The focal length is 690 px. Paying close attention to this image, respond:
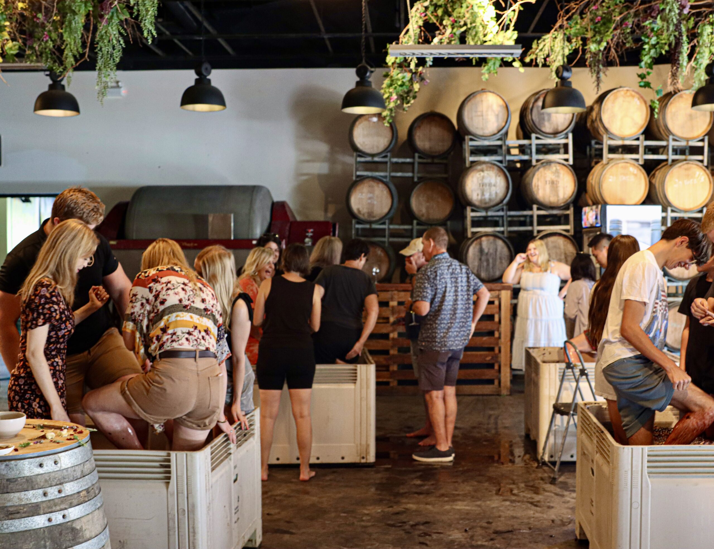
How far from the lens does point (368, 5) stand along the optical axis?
7770 mm

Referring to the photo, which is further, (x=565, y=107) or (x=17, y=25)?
(x=565, y=107)

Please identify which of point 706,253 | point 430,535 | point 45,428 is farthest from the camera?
point 430,535

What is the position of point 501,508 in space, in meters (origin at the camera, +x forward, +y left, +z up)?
(4.15, -0.87, -1.41)

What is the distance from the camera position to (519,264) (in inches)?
289

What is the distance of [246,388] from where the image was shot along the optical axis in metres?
3.80

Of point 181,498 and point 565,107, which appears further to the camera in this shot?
point 565,107

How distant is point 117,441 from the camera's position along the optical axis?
119 inches

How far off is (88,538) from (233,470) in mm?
985

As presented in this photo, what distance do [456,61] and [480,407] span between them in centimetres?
421

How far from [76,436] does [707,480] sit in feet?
7.89

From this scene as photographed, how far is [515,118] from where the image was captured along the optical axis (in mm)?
8531

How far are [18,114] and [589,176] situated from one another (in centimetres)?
719

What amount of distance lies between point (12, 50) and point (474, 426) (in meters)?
4.68

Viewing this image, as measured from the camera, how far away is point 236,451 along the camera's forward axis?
10.7 feet

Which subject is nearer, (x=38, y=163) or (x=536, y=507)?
(x=536, y=507)

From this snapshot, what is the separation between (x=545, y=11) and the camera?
7.81 m

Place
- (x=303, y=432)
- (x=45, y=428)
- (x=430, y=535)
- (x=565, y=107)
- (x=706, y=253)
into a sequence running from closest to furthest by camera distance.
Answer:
(x=45, y=428), (x=706, y=253), (x=430, y=535), (x=303, y=432), (x=565, y=107)

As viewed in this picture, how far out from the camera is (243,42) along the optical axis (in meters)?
8.75

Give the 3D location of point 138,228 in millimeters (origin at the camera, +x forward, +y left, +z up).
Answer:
(7797, 2469, 515)

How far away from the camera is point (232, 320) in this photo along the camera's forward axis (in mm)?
3744

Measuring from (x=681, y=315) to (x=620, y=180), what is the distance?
1.65 metres

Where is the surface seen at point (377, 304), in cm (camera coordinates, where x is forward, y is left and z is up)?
(508, -15, -22)
